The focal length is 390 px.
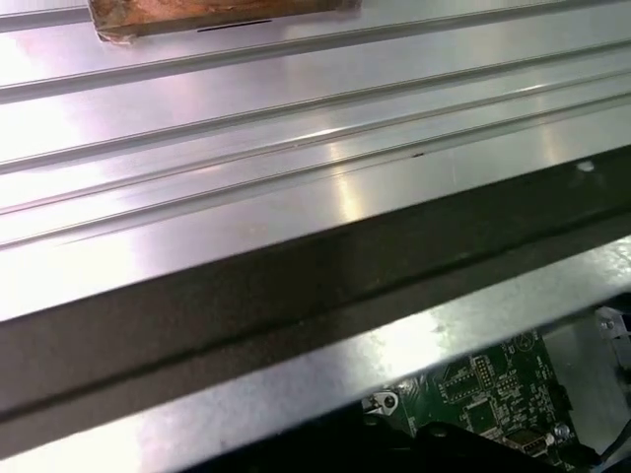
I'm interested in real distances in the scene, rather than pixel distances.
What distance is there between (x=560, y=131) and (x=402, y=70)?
122mm

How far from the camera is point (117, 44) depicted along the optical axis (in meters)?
0.21

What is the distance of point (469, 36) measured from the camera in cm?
26.1

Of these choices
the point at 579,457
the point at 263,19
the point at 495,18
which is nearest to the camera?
the point at 579,457

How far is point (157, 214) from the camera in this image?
213mm

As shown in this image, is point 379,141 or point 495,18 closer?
point 379,141

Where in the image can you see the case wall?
(297, 286)

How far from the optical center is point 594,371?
0.767 feet

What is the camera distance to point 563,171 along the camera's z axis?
0.167 ft

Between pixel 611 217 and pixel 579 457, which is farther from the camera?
pixel 579 457

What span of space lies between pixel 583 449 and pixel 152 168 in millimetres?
274

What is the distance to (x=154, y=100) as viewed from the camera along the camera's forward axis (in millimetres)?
214

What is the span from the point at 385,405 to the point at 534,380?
8.7cm

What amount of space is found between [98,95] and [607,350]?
13.09 inches

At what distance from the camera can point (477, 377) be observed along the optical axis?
0.20 m

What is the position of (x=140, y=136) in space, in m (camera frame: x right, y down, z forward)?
(-0.093, -0.056, 0.210)

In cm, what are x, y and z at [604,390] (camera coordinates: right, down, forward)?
(17.5, 9.0, 23.3)

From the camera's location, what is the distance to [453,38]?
0.847ft
